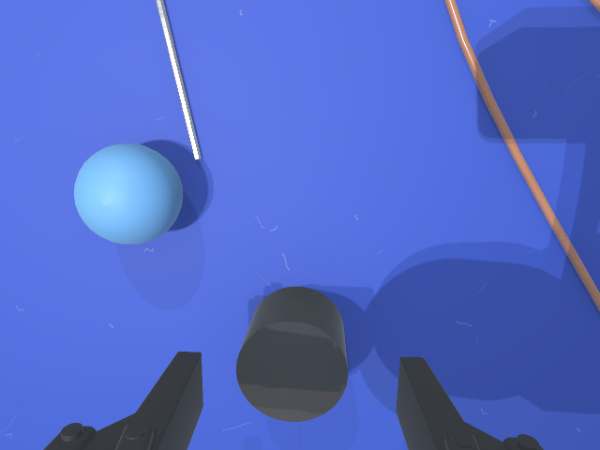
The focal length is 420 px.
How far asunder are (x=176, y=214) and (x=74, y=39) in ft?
0.280

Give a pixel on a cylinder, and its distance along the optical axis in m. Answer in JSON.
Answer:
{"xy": [293, 355], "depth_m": 0.160}

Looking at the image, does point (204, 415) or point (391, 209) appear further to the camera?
point (204, 415)

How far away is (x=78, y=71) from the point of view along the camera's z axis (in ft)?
0.578

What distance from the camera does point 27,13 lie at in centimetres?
17.2

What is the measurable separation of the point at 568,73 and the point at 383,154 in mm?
78

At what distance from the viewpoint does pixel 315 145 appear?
0.582 feet

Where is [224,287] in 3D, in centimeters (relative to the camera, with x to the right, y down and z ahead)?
(-3.5, 2.9, 19.4)

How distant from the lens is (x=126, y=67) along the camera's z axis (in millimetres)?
175

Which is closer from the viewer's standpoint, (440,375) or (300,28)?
(300,28)

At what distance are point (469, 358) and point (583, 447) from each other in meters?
0.074

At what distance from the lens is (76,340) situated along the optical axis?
0.205m

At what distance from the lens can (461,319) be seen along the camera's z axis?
191 mm

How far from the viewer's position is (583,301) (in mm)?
186

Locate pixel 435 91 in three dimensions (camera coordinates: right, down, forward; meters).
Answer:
(0.055, -0.054, 0.170)

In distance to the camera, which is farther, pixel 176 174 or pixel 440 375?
pixel 440 375

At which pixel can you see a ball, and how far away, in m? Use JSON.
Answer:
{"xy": [128, 193], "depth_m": 0.147}

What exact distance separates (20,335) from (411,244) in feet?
0.636

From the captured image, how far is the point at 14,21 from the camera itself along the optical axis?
0.568 ft
